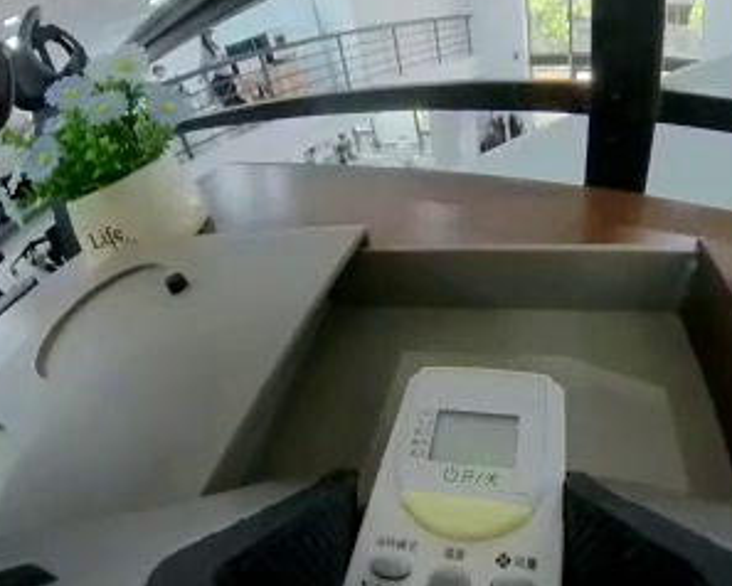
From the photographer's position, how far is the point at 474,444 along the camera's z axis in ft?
0.307

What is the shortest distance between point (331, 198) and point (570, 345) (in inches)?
10.72

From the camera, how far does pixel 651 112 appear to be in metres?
0.229

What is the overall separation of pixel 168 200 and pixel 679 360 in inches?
14.95

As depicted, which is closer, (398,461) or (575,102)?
(398,461)

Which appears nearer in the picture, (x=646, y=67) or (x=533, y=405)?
(x=533, y=405)

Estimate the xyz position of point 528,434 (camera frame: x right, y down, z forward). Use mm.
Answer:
(42, 39, 90)

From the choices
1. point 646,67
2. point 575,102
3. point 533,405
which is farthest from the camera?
point 575,102

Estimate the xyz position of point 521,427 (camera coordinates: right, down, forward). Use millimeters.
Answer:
(41, 37, 92)

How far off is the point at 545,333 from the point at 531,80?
0.892 ft

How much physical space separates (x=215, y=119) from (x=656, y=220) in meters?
0.771

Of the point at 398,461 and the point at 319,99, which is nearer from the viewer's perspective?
the point at 398,461

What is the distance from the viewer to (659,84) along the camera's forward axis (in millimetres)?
217

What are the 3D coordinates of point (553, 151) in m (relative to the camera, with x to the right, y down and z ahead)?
(0.862, -0.688, 1.563)

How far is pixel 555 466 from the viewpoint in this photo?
0.274ft

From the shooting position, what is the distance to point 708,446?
9.3 centimetres

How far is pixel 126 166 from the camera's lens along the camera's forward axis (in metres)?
0.289

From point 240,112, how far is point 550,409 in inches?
28.14

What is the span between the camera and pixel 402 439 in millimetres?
101

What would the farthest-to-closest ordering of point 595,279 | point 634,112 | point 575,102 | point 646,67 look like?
1. point 575,102
2. point 634,112
3. point 646,67
4. point 595,279

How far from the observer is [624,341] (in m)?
0.137

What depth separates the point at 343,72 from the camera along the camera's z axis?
17.012 feet

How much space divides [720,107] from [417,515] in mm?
351
